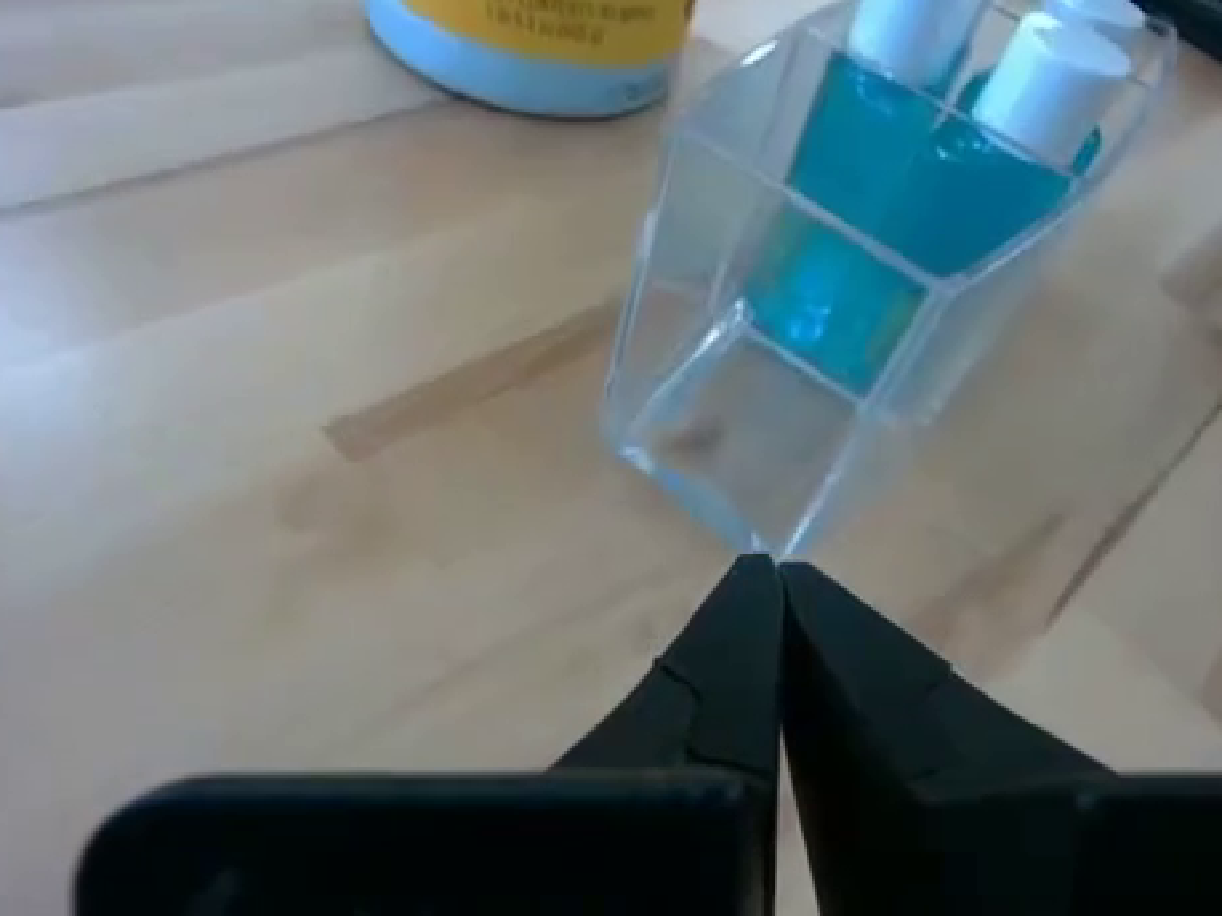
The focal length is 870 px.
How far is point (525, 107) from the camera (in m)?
0.268
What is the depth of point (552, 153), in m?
0.263
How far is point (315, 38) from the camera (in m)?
0.271
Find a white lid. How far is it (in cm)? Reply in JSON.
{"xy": [1082, 1], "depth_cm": 16.8}
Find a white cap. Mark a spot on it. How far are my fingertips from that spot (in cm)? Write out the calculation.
Where the fingertips would meet: at (776, 595), depth ≈ 11.0 cm
White cap: at (1052, 86), depth ≈ 15.7 cm
Forward = object depth - fingertip depth = 15.7 - 11.0 = 4.7 cm
Right of the fingertips ≈ 5.5 cm
Down from the fingertips ≈ -8.5 cm
Distance = sqrt(forward^2 + right^2 + down^2) = sqrt(4.7^2 + 5.5^2 + (-8.5)^2) = 11.2 cm
